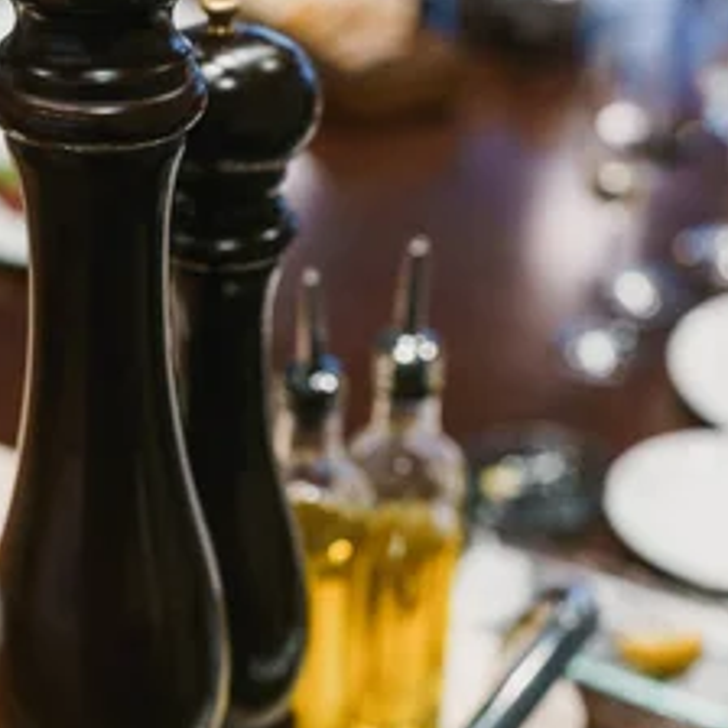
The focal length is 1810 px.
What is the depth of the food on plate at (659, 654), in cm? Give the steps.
Edges: (616, 651), (702, 651)
Real size: about 4.7 cm
Apparent size = 702 - 616 = 86 px
Distance = focal length * real size / apparent size = 1810 * 4.7 / 86 = 98.9 cm
